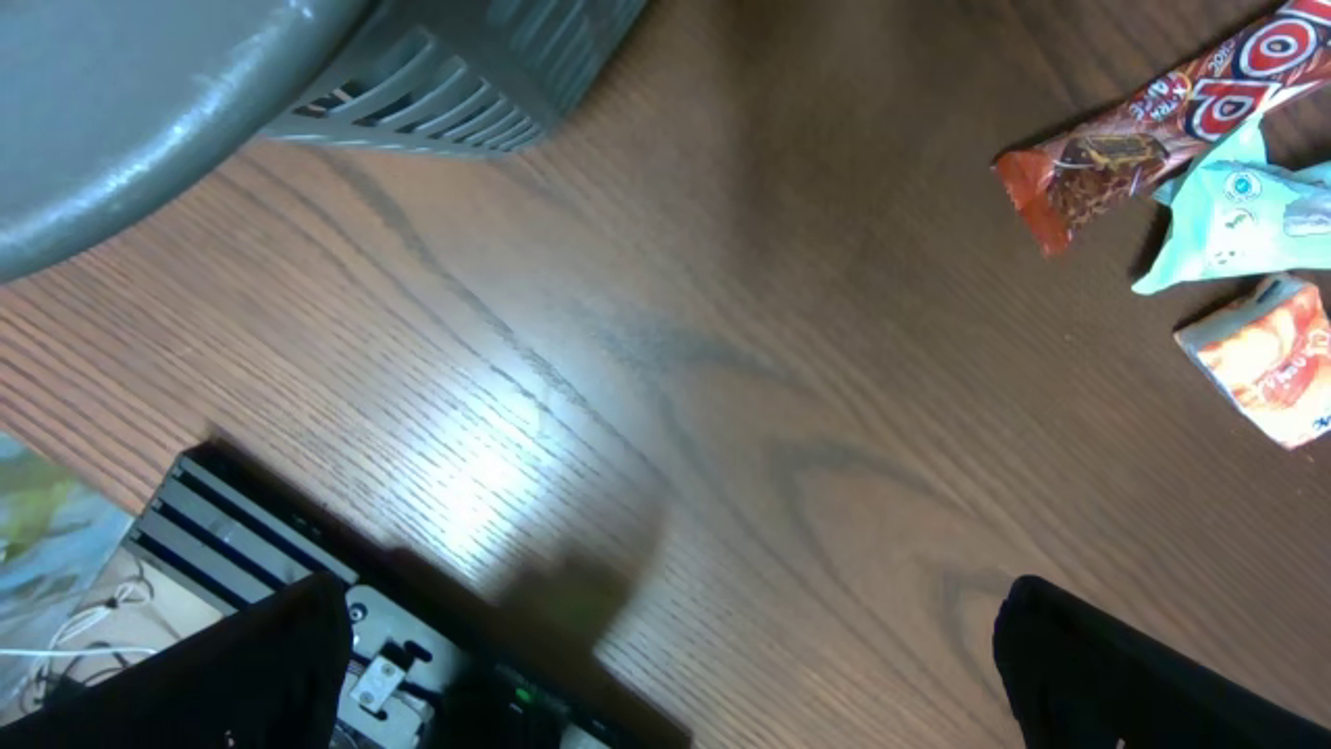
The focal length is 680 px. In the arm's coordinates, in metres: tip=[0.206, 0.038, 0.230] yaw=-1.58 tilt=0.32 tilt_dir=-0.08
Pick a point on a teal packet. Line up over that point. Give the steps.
Teal packet: pixel (1250, 229)
Going straight down, the gripper lands at: (656, 376)
Error right in the image ≈ 0.250 m
Error up in the image ≈ 0.072 m
Image right, in the arm's axes = (cos(yaw), sin(yaw)) = (cos(-1.58), sin(-1.58)) = (-0.009, -1.000)
Image up, in the arm's axes = (-sin(yaw), cos(yaw)) = (1.000, -0.009)
Move = error right × image right + error up × image up = 0.250 × (-0.009, -1.000) + 0.072 × (1.000, -0.009) = (0.070, -0.251) m
New position = tip + move = (0.206, 0.038) + (0.070, -0.251) = (0.276, -0.213) m
Distance to move = √(0.070² + (-0.251)²) = 0.261 m
Lined up before moving (within 0.02 m)? 0.261 ≥ 0.02, so no
